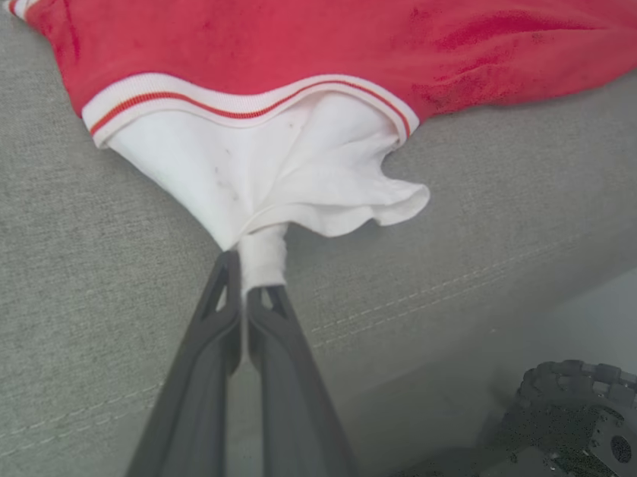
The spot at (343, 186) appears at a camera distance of 16.0 cm.
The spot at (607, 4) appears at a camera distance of 28.9 cm.
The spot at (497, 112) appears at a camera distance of 23.3 cm.
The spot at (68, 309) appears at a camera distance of 12.9 cm.
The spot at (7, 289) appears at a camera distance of 12.3 cm.
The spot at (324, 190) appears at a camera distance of 15.6 cm.
